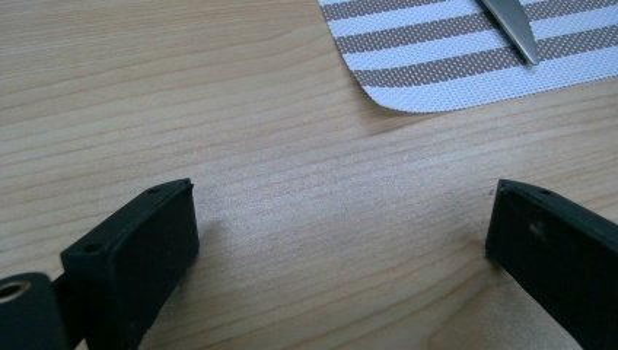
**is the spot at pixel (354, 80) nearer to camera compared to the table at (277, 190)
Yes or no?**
No.

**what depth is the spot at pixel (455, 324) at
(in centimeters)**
That's 8.8cm.

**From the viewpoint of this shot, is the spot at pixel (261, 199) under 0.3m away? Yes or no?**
Yes.

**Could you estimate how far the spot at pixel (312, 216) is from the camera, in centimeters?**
I'd estimate 10.3cm.

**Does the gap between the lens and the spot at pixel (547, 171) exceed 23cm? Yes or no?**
No.

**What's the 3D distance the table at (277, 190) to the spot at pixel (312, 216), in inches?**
Close to 0.6in.

